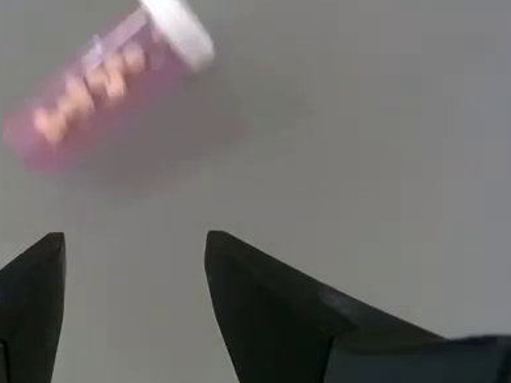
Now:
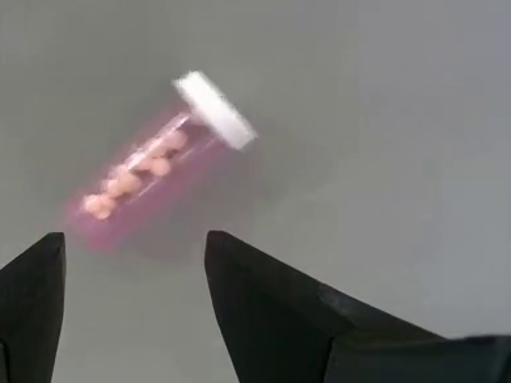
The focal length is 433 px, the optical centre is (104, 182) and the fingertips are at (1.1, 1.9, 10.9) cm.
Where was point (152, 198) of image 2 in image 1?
[105, 118]
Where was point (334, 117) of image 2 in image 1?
[309, 35]
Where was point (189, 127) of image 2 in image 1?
[144, 36]
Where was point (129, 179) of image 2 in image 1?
[80, 92]
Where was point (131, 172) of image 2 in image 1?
[83, 84]
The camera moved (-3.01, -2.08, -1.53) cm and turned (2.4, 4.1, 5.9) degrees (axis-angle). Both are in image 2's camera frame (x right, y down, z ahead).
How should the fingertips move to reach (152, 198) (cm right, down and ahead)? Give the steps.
Match in image 1: (105, 118)
Lens distortion: small
With the camera's turn undone = (105, 118) rotated by (-2.4, -4.1, -5.9) degrees = (68, 138)
Shift in x = 68 - 152 = -84 px
Pixels from centre = 68 - 104 = -36 px
Depth = (focal length * move right - pixels from centre * move ahead) / shift = (433 * (-3.01) - (-36) * (-1.53)) / (-84) = (-1303.33 - 55.08) / (-84) = -1358.41 / (-84) = 16.2 cm
Right of the camera = (x - centre x) * depth / focal length = (152 - 104) * 16.2 / 433 = 1.8 cm
Down from the camera = (y - centre y) * depth / focal length = (198 - 182) * 16.2 / 433 = 0.6 cm
From the fingertips = (right, down, depth) - fingertips = (1.8, 0.6, 16.2) - (1.1, 1.9, 10.9) = (0.7, -1.3, 5.3) cm
If I closed now, would that point be between the fingertips? no
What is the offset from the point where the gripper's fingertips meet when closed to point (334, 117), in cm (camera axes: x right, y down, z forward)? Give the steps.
Match in image 1: (309, 35)
Lens distortion: small
With the camera's turn undone = (309, 35) rotated by (-2.4, -4.1, -5.9) degrees = (255, 41)
Shift in x = 255 - 334 = -79 px
Pixels from centre = 255 - 104 = 151 px
Depth = (focal length * move right - pixels from centre * move ahead) / shift = (433 * (-3.01) - 151 * (-1.53)) / (-79) = (-1303.33 - (-231.03)) / (-79) = -1072.3 / (-79) = 13.6 cm
Right of the camera = (x - centre x) * depth / focal length = (334 - 104) * 13.6 / 433 = 7.2 cm
Down from the camera = (y - centre y) * depth / focal length = (117 - 182) * 13.6 / 433 = -2.0 cm
From the fingertips = (right, down, depth) - fingertips = (7.2, -2.0, 13.6) - (1.1, 1.9, 10.9) = (6.1, -3.9, 2.7) cm
If I closed now, would that point be between the fingertips? no
